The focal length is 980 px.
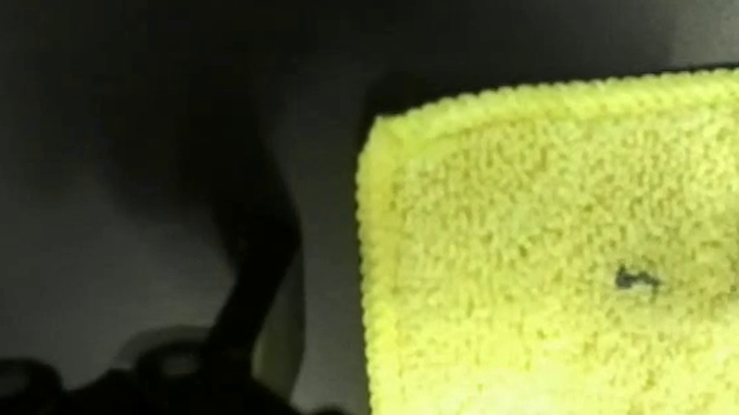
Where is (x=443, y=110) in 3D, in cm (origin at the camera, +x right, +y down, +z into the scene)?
(1.1, -1.5, 15.1)

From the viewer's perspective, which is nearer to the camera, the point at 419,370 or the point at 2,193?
the point at 2,193

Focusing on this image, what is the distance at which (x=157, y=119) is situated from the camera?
147mm

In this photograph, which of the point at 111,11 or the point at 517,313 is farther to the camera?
the point at 517,313

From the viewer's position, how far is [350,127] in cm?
15.3

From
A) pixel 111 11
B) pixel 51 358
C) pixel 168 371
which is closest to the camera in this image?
pixel 168 371

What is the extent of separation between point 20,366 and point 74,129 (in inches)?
1.82

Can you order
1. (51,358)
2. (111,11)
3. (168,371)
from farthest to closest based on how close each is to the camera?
(51,358)
(111,11)
(168,371)

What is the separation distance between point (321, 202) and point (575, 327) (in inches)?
1.96

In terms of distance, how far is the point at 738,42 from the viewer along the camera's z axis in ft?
0.512

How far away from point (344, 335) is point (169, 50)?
0.058 m

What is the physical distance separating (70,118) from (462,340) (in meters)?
0.074

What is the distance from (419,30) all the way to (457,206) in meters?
0.030

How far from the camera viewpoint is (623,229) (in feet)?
0.538

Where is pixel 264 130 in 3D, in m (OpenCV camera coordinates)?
(-0.016, -0.012, 0.151)

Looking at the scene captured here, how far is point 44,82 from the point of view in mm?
142

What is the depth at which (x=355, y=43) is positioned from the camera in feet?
0.481

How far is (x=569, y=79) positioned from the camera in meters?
0.154

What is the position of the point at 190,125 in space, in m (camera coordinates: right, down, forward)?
(-0.027, -0.013, 0.149)

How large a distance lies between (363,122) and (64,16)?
0.155 feet

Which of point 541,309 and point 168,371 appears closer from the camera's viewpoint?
point 168,371

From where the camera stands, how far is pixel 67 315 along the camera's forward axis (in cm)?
16.0

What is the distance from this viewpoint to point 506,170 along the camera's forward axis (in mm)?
156
